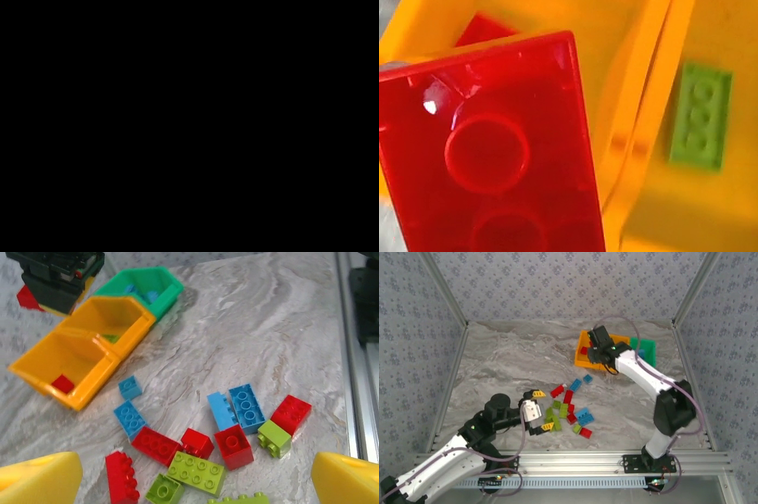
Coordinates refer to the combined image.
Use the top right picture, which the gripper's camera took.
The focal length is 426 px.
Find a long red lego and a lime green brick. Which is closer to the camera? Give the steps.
Long red lego: at (505, 228), depth ≈ 6.5 cm
Lime green brick: at (700, 114), depth ≈ 25.7 cm
Depths: 6.5 < 25.7
Answer: long red lego
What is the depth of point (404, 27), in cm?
19.6
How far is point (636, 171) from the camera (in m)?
0.180
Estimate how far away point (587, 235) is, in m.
0.066
